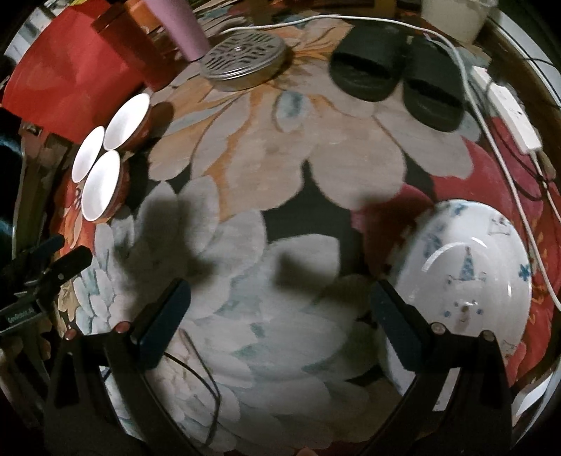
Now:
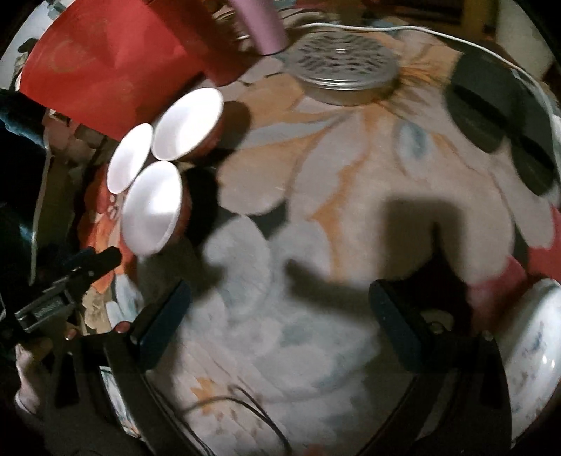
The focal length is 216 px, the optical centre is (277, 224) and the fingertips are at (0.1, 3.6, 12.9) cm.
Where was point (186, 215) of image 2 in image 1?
[126, 188]
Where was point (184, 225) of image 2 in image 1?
[124, 195]
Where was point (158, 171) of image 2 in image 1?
[107, 159]
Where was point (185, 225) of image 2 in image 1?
[125, 195]
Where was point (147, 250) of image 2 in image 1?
[97, 217]
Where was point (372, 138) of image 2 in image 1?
[255, 109]
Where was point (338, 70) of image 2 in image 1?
[232, 64]
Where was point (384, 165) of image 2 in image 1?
[263, 127]
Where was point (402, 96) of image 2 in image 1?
[289, 73]
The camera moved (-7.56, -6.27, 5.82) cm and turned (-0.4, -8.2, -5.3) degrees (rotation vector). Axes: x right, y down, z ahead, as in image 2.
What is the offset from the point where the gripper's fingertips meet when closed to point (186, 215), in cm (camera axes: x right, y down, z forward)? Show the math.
In image 1: (126, 188)
Lens distortion: too large to triangulate
Depth ≈ 20.9 cm
Right of the camera ≈ -9.3 cm
Down from the camera ≈ -0.9 cm
From the fingertips = (right, down, depth) − fingertips = (-9.3, -0.9, 20.9) − (0.1, 3.6, 12.9) = (-9.4, -4.5, 8.0) cm
Would the fingertips close on that exact spot? no
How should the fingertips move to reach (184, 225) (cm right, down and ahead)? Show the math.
In image 1: (124, 195)
Lens distortion: too large to triangulate
Depth ≈ 21.3 cm
Right of the camera ≈ -9.7 cm
Down from the camera ≈ 0.1 cm
From the fingertips = (right, down, depth) − fingertips = (-9.7, 0.1, 21.3) − (0.1, 3.6, 12.9) = (-9.8, -3.5, 8.4) cm
Would the fingertips close on that exact spot? no
